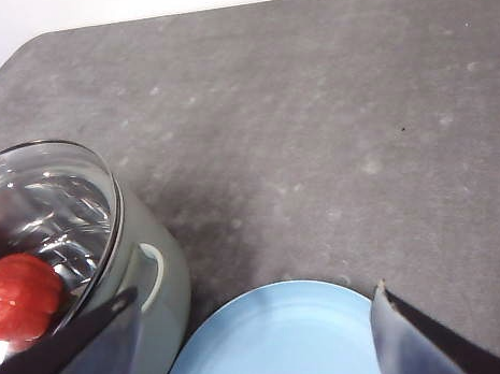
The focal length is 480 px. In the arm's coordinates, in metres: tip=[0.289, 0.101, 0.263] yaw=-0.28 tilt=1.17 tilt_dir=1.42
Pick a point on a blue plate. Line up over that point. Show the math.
Blue plate: pixel (283, 358)
Spot straight below the gripper: below the image
Gap right in the image ≈ -0.047 m
Gap up in the image ≈ 0.108 m
Image right, in the arm's axes = (cos(yaw), sin(yaw)) = (cos(-0.28), sin(-0.28)) = (0.961, -0.276)
Image up, in the arm's axes = (-sin(yaw), cos(yaw)) = (0.276, 0.961)
Move = gap right × image right + gap up × image up = -0.047 × (0.961, -0.276) + 0.108 × (0.276, 0.961) = (-0.015, 0.117) m
New position = tip + move = (0.289, 0.101) + (-0.015, 0.117) = (0.274, 0.218) m
Distance to move = √((-0.015)² + 0.117²) = 0.118 m
Lined up already (within 0.02 m)? 0.118 ≥ 0.02, so no
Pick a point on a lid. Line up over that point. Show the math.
Lid: pixel (41, 199)
Spot straight below the gripper: below the image
Gap right in the image ≈ -0.248 m
Gap up in the image ≈ 0.245 m
Image right, in the arm's axes = (cos(yaw), sin(yaw)) = (cos(-0.28), sin(-0.28)) = (0.961, -0.276)
Image up, in the arm's axes = (-sin(yaw), cos(yaw)) = (0.276, 0.961)
Move = gap right × image right + gap up × image up = -0.248 × (0.961, -0.276) + 0.245 × (0.276, 0.961) = (-0.171, 0.304) m
New position = tip + move = (0.289, 0.101) + (-0.171, 0.304) = (0.118, 0.405) m
Distance to move = √((-0.171)² + 0.304²) = 0.349 m
Lined up already (within 0.02 m)? 0.349 ≥ 0.02, so no
